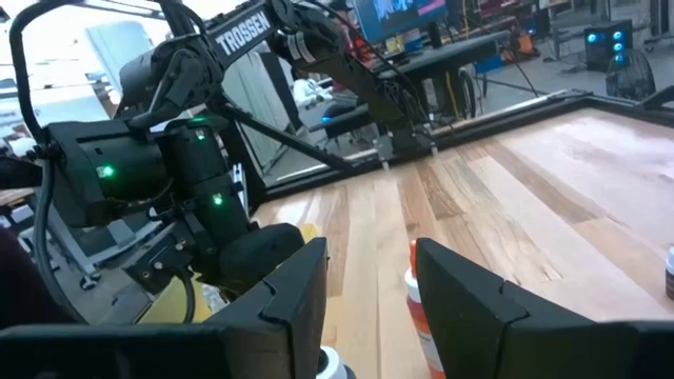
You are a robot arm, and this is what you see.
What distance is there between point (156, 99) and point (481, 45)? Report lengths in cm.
Around 119.9 centimetres

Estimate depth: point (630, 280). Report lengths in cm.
Around 28.3 centimetres

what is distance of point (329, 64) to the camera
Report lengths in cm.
Around 51.8 centimetres

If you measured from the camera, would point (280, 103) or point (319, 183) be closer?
Point (319, 183)

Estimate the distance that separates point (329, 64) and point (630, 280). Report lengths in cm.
Around 44.0 centimetres

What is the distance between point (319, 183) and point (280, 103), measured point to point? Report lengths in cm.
Around 341.8 centimetres

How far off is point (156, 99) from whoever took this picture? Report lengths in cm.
Around 26.1 centimetres

